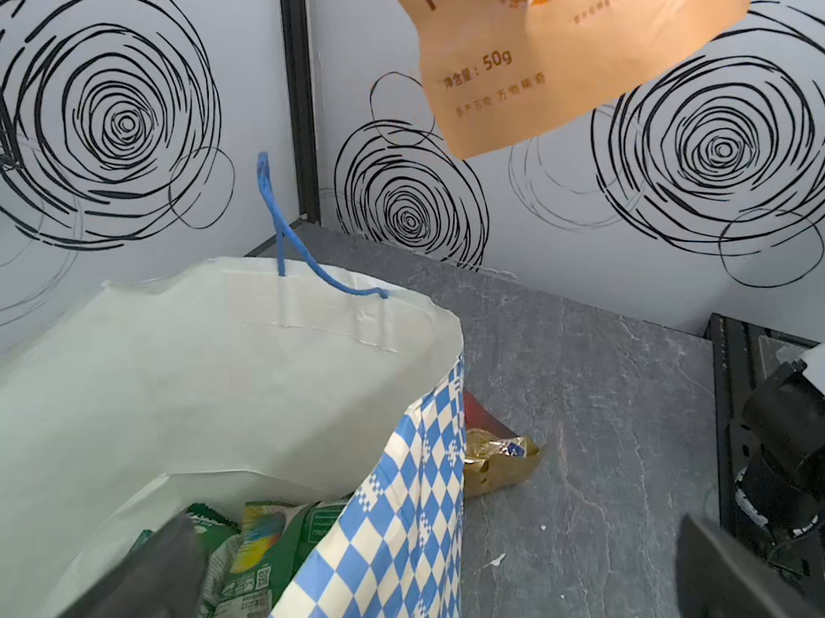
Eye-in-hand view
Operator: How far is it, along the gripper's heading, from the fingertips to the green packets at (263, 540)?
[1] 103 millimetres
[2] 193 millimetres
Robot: 2
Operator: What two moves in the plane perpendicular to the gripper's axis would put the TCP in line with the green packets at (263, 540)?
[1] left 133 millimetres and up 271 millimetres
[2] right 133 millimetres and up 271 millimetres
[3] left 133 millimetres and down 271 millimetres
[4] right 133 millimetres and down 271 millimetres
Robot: 3
